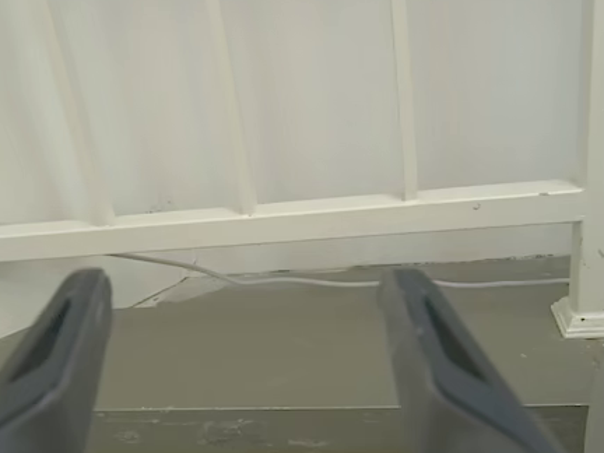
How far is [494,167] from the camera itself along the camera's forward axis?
1041mm

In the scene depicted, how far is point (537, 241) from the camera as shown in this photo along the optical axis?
1008 mm

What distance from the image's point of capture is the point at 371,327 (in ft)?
2.946

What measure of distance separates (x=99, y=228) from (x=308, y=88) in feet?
1.217

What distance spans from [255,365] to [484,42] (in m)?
0.535

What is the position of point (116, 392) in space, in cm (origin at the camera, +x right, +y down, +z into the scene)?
(-22.9, 20.7, 82.7)

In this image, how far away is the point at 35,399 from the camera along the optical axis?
7.9cm

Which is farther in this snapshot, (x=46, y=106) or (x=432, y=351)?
(x=46, y=106)

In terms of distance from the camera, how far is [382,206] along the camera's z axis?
799 millimetres

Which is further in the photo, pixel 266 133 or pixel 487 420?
pixel 266 133

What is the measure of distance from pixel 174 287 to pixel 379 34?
488 mm

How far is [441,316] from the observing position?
98 mm

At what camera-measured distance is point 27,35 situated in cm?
91.1

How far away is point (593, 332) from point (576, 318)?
0.076 ft

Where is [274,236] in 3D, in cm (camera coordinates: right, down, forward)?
(-3.4, 1.4, 82.5)

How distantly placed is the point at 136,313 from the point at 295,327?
0.257m

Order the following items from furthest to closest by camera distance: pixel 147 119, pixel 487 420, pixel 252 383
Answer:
pixel 147 119 > pixel 252 383 > pixel 487 420

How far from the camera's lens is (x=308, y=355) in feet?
2.826

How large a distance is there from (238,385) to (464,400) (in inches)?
30.21

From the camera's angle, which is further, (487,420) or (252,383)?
(252,383)

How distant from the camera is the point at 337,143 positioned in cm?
104.3

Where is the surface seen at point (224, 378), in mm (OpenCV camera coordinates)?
(-96, 188, 837)

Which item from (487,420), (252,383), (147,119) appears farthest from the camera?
(147,119)
